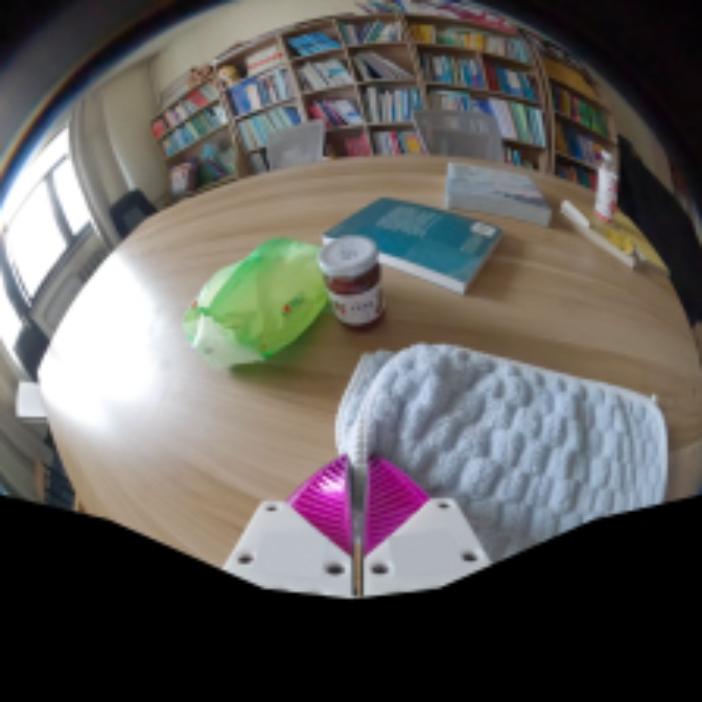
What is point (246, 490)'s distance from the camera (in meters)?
0.216

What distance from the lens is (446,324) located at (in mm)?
289

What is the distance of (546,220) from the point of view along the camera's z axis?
371mm

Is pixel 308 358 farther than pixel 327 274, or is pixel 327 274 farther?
pixel 308 358

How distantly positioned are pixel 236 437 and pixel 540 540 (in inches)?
11.48

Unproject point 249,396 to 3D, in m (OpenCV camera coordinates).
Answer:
(-0.111, 0.050, 0.280)

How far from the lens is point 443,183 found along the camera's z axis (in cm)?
54.1

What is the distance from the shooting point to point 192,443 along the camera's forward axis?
254 millimetres

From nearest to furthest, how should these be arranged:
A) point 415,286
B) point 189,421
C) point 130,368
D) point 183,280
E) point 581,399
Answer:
point 581,399, point 189,421, point 415,286, point 130,368, point 183,280

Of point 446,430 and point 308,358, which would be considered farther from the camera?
point 308,358

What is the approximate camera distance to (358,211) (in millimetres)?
454

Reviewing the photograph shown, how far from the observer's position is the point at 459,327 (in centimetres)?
28.3

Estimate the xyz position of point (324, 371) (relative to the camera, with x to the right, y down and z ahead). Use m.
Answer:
(-0.028, 0.022, 0.282)

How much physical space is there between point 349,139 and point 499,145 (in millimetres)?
1077

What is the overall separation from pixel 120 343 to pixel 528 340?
2.282 feet

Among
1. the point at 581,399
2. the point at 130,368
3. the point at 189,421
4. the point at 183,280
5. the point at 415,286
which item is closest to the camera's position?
the point at 581,399

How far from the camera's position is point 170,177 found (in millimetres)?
1819

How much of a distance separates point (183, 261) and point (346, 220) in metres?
0.420

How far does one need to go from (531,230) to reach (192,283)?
65.0 centimetres

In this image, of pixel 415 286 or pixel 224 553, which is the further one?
pixel 415 286

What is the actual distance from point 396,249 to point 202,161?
2.630 metres

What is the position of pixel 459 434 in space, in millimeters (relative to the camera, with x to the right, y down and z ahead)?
(77, 59, 179)

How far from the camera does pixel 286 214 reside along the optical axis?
561mm
